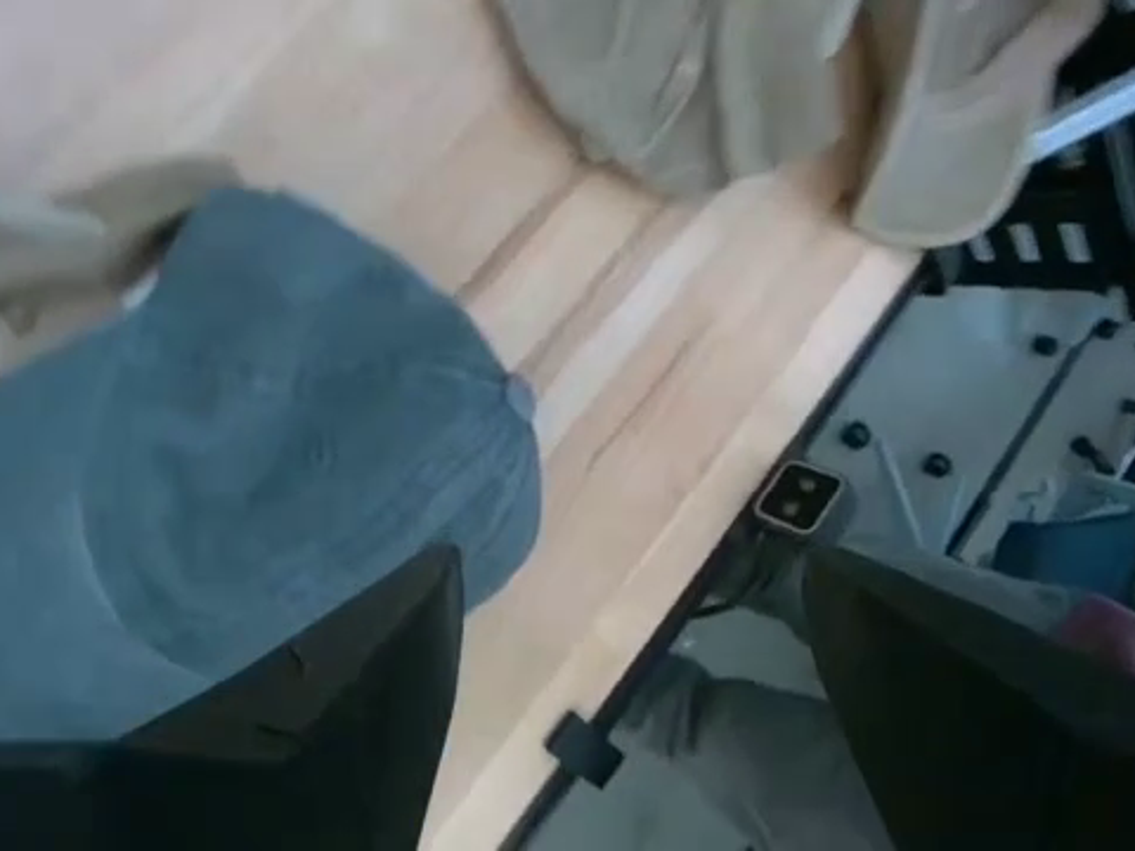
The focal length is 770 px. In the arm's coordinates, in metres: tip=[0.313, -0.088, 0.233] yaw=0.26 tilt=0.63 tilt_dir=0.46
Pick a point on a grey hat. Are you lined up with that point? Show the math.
Grey hat: pixel (164, 492)
Spot straight below the gripper: (293, 404)
Gap right in the image: about -0.036 m
Gap up in the image: about -0.025 m
Image right, in the arm's axes = (cos(yaw), sin(yaw)) = (cos(0.26), sin(0.26)) = (0.966, 0.257)
Image up, in the arm's axes = (-sin(yaw), cos(yaw)) = (-0.257, 0.966)
Move = gap right * image right + gap up * image up = -0.036 * (0.966, 0.257) + (-0.025) * (-0.257, 0.966) = (-0.028, -0.033) m
Goal = tip + move = (0.313, -0.088) + (-0.028, -0.033) = (0.285, -0.121) m
Length of the move = sqrt((-0.028)^2 + (-0.033)^2) = 0.043 m
Lined up (within 0.02 m)? 0.043 >= 0.02, so no
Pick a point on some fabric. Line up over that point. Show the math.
Fabric: pixel (691, 86)
Spot straight below the gripper: (293, 404)
Gap right in the image: about 0.225 m
Gap up in the image: about 0.125 m
Image right, in the arm's axes = (cos(yaw), sin(yaw)) = (cos(0.26), sin(0.26)) = (0.966, 0.257)
Image up, in the arm's axes = (-sin(yaw), cos(yaw)) = (-0.257, 0.966)
Move = gap right * image right + gap up * image up = 0.225 * (0.966, 0.257) + 0.125 * (-0.257, 0.966) = (0.185, 0.179) m
Goal = tip + move = (0.313, -0.088) + (0.185, 0.179) = (0.498, 0.091) m
Length of the move = sqrt(0.185^2 + 0.179^2) = 0.257 m
Lined up already (within 0.02 m)? 0.257 >= 0.02, so no
